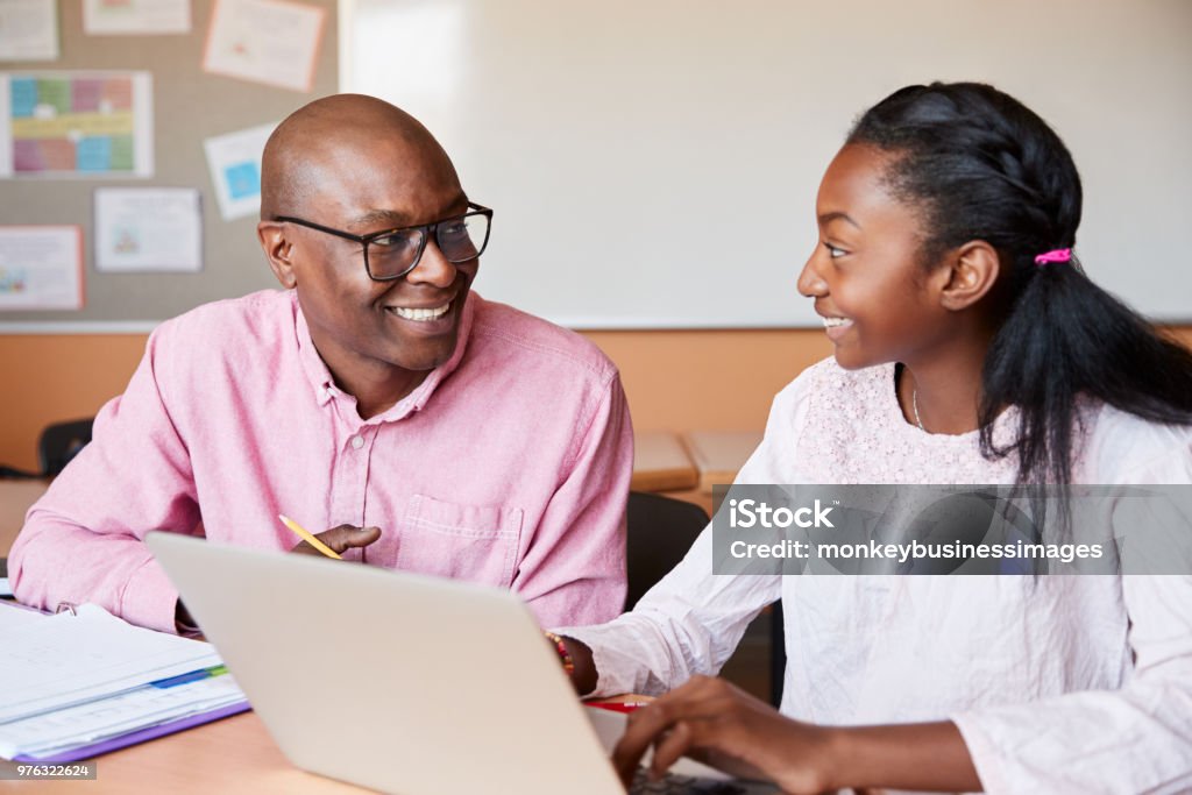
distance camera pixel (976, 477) about 1.84 m
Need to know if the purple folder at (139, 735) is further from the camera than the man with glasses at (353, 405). no
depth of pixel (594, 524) about 2.18 m
